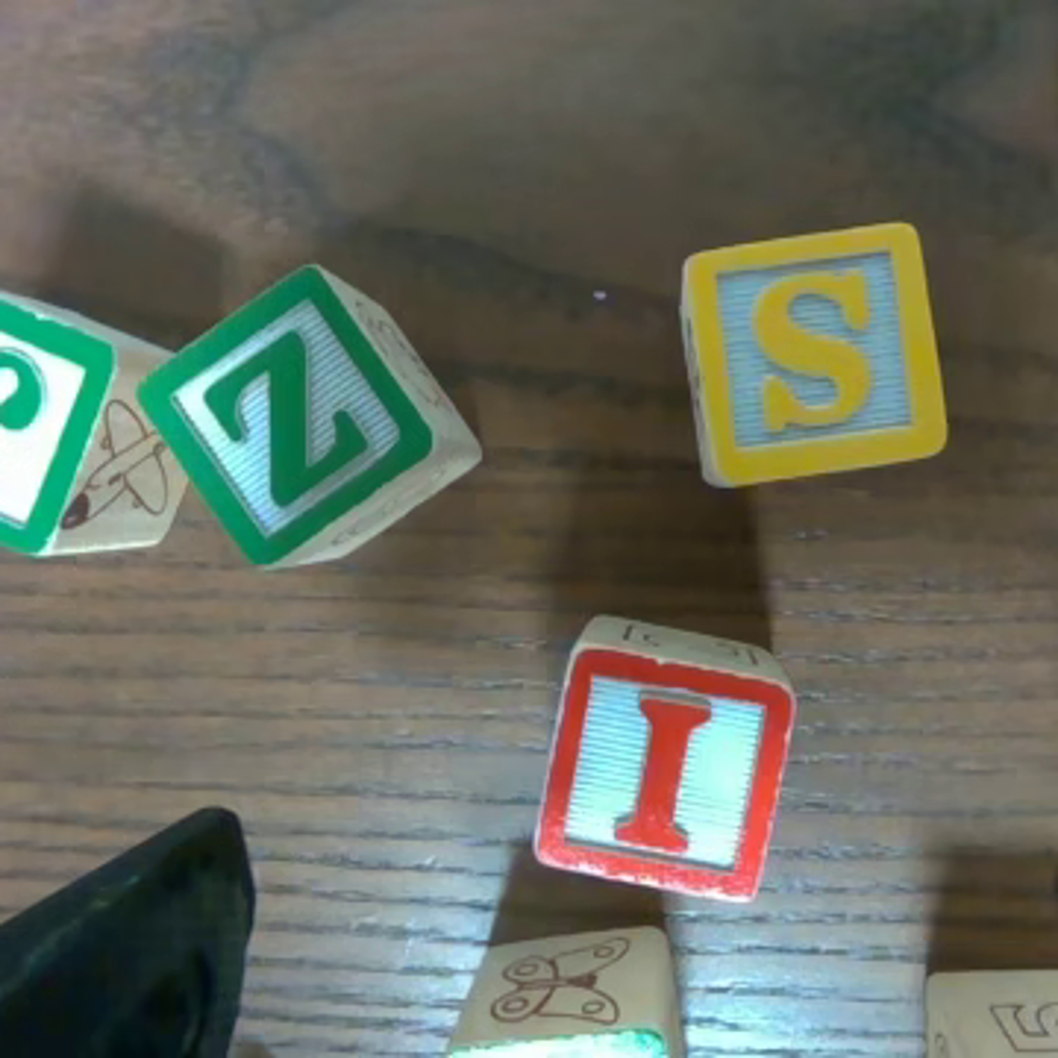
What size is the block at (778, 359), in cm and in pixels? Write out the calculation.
Physical size ≈ 3.1 cm
Edge pixels: (688, 373), (932, 337)
Size in pixels = sqrt((932 - 688)^2 + (373 - 337)^2) = 247 px
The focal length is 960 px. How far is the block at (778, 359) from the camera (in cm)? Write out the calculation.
Depth = focal length * physical size / size in pixels = 960 * 3.1 / 247 = 12.0 cm
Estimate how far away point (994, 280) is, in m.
0.15
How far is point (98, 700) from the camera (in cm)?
15.6
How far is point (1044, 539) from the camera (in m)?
0.15
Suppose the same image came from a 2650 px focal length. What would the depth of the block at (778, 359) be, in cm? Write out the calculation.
Depth = focal length * physical size / size in pixels = 2650 * 3.1 / 247 = 33.3 cm
